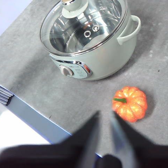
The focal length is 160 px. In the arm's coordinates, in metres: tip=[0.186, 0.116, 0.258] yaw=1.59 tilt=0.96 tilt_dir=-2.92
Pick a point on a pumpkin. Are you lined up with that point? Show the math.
Pumpkin: at (130, 103)
Going straight down, the gripper lands at: (137, 155)
Offset right in the picture ≈ 0.001 m
Offset up in the picture ≈ 0.095 m
Picture right, in the arm's axes = (cos(yaw), sin(yaw)) = (cos(1.59), sin(1.59)) = (-0.019, 1.000)
Picture up, in the arm's axes = (-sin(yaw), cos(yaw)) = (-1.000, -0.019)
Move = offset right × picture right + offset up × picture up = 0.001 × (-0.019, 1.000) + 0.095 × (-1.000, -0.019) = (-0.095, -0.001) m
New position = tip + move = (0.186, 0.116) + (-0.095, -0.001) = (0.091, 0.115) m
Length of the move = √((-0.095)² + (-0.001)²) = 0.095 m
Lined up (within 0.02 m)? 0.095 ≥ 0.02, so no
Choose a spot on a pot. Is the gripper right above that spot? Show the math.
Pot: at (103, 63)
Going straight down, the gripper lands at: (137, 155)
Offset right in the picture ≈ -0.053 m
Offset up in the picture ≈ 0.196 m
Picture right, in the arm's axes = (cos(yaw), sin(yaw)) = (cos(1.59), sin(1.59)) = (-0.019, 1.000)
Picture up, in the arm's axes = (-sin(yaw), cos(yaw)) = (-1.000, -0.019)
Move = offset right × picture right + offset up × picture up = -0.053 × (-0.019, 1.000) + 0.196 × (-1.000, -0.019) = (-0.195, -0.057) m
New position = tip + move = (0.186, 0.116) + (-0.195, -0.057) = (-0.009, 0.059) m
Length of the move = √((-0.195)² + (-0.057)²) = 0.203 m
Lined up (within 0.02 m)? 0.203 ≥ 0.02, so no
